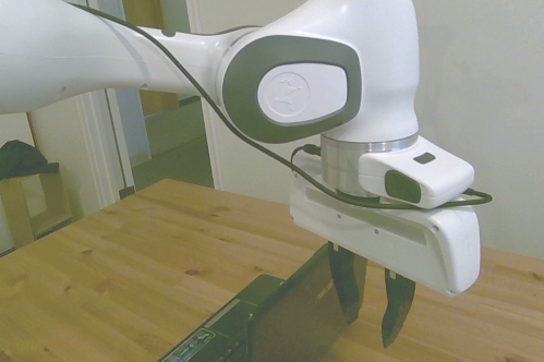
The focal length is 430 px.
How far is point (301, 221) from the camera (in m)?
0.474
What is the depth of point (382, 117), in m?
0.349
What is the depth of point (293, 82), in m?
0.318
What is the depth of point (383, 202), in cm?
36.1
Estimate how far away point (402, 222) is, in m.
0.365
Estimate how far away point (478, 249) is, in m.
0.337
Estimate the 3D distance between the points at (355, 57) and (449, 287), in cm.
19.6
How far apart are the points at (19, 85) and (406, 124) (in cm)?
30.3
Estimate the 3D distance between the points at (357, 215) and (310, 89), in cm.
15.3
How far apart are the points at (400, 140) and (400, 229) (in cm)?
7.9
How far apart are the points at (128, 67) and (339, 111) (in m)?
0.206
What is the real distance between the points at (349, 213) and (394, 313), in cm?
10.1
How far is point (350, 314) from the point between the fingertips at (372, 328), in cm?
2.6
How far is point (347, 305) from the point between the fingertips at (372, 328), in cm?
3.2
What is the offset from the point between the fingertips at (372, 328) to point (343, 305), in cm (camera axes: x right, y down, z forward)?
-2.7, -1.9, 1.2
